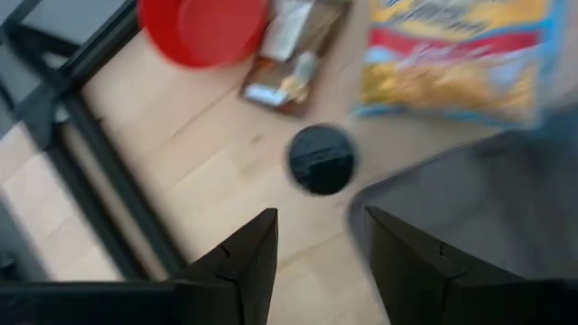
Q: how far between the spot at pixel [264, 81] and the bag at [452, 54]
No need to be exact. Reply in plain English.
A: distance from the spot at pixel [264, 81] to the bag at [452, 54] is roughly 0.14 meters
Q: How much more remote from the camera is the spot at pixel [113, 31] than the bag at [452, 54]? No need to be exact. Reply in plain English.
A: How much farther the spot at pixel [113, 31] is than the bag at [452, 54] from the camera: 0.10 meters.
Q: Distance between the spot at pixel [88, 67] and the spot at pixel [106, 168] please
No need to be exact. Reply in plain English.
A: The estimated distance from the spot at pixel [106, 168] to the spot at pixel [88, 67] is 0.11 meters.
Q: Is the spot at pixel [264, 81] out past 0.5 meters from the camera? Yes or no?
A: No
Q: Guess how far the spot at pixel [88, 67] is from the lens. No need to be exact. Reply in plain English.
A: The distance from the camera to the spot at pixel [88, 67] is 0.31 meters.
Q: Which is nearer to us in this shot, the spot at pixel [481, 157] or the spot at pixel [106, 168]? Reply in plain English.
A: Looking at the spot at pixel [481, 157] and the spot at pixel [106, 168], the camera sits closer to the spot at pixel [481, 157].
